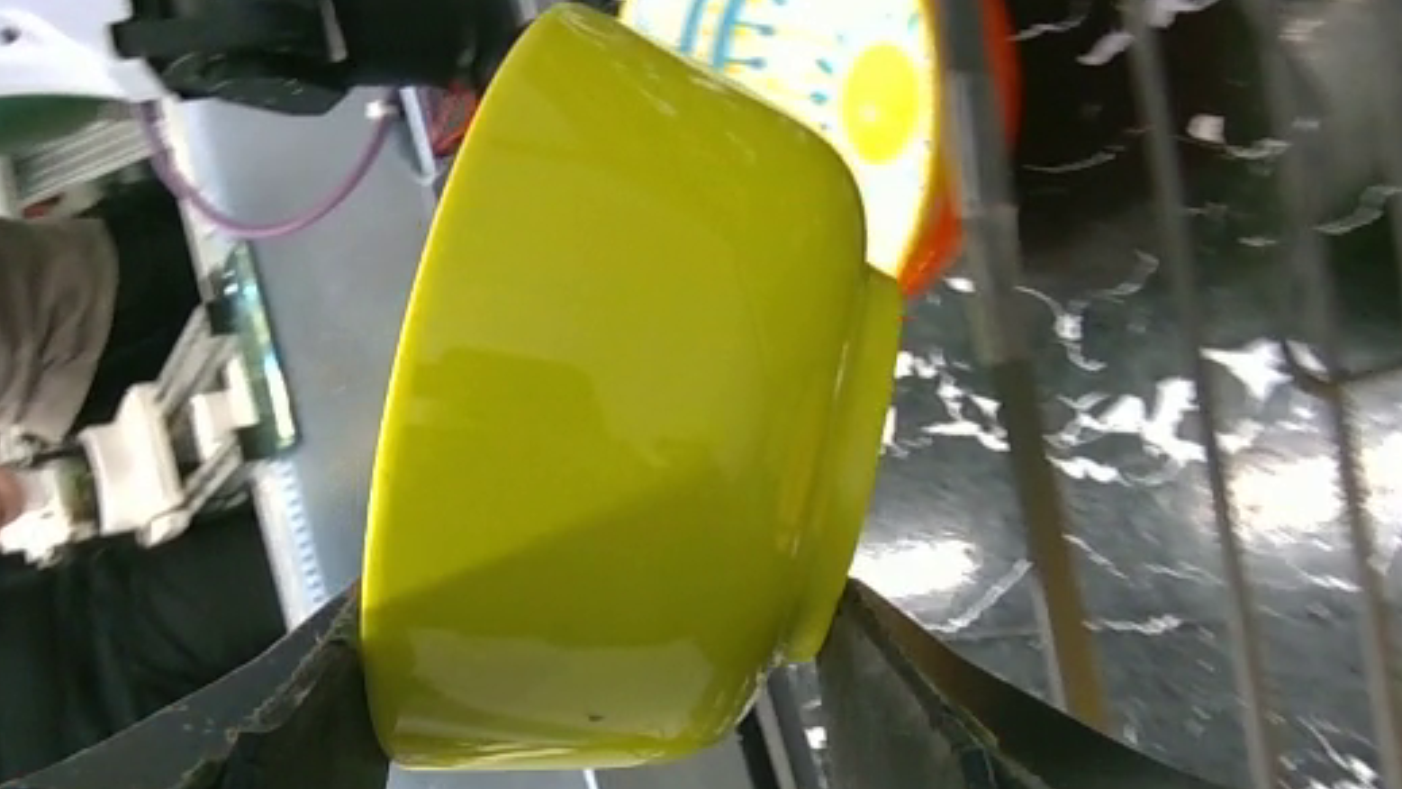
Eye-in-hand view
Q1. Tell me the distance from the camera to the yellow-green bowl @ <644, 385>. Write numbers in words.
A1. Four inches

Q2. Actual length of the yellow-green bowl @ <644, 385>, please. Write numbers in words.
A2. Three inches

